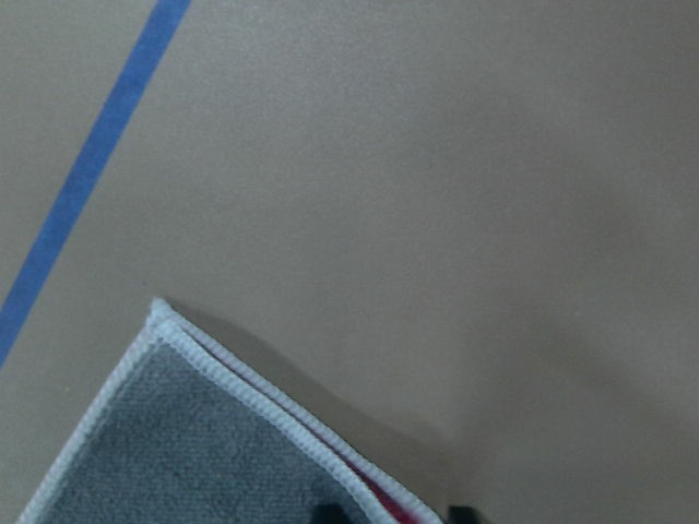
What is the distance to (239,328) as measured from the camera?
162 mm

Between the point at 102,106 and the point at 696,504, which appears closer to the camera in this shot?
the point at 696,504

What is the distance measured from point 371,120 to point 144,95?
7.4cm

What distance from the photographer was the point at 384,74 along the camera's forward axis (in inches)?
5.83

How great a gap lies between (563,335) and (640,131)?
60mm

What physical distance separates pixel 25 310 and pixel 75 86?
79mm

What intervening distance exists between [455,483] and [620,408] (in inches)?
2.07

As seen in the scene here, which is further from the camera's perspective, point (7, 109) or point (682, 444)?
point (7, 109)

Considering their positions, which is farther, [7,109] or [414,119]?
[7,109]

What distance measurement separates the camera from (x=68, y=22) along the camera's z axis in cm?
16.5

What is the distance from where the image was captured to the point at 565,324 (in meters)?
0.144

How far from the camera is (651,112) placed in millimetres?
136

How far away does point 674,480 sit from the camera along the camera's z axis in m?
0.142

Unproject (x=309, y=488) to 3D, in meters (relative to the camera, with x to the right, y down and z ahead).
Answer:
(-0.012, 0.069, 0.153)

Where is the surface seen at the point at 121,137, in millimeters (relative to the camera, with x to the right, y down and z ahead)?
(-74, -40, 164)

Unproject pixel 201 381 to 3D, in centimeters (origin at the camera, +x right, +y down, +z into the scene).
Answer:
(-4.6, 3.8, 15.7)

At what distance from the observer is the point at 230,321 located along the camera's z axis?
16.2 cm

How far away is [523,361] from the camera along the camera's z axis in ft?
0.482

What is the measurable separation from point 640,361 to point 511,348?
0.115 feet

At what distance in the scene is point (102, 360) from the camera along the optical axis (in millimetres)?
171

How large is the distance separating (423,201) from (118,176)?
99 mm
